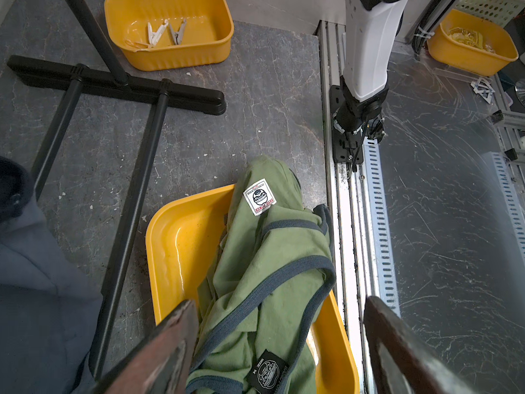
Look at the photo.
- need to line the fingers up with the yellow bin @ column 185, row 229, which way, left or right?
= left
- Is the yellow bin @ column 185, row 229 still farther away than 200 mm along the line the tool tip is pointing? (yes/no)
= yes
